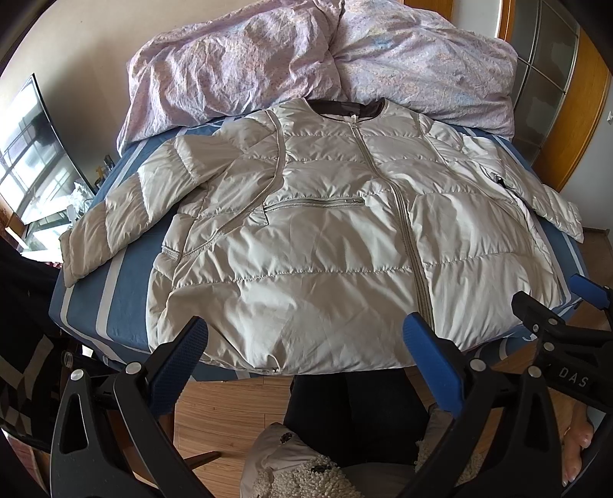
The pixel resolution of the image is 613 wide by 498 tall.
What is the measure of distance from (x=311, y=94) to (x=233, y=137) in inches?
8.72

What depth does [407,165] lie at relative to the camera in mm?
315

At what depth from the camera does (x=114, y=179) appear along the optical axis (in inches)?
16.97

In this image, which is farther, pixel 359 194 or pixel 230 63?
pixel 230 63

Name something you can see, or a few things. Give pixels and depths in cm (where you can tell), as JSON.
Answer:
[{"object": "rumpled lilac duvet", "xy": [306, 64], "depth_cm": 42.8}, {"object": "screen", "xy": [33, 153]}, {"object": "blue striped sheet", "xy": [115, 276], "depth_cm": 28.0}, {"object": "pale beige puffer jacket", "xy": [306, 244], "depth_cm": 23.0}]

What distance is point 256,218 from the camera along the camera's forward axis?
0.267 metres

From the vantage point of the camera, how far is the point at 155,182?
32.4 centimetres

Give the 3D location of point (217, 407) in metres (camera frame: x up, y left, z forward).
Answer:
(-0.674, 0.372, 0.785)

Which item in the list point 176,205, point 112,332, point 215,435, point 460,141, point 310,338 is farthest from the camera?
point 215,435

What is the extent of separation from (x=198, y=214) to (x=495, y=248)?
390 mm

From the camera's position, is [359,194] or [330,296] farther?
[359,194]

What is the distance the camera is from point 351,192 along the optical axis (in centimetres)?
28.0

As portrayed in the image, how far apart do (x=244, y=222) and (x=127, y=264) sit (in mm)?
213

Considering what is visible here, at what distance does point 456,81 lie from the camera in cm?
38.9

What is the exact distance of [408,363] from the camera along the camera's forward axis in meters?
0.180

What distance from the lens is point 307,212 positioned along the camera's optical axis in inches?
10.10

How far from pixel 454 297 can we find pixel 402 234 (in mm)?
89

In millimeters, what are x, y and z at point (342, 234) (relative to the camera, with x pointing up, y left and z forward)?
(14, -38, 241)
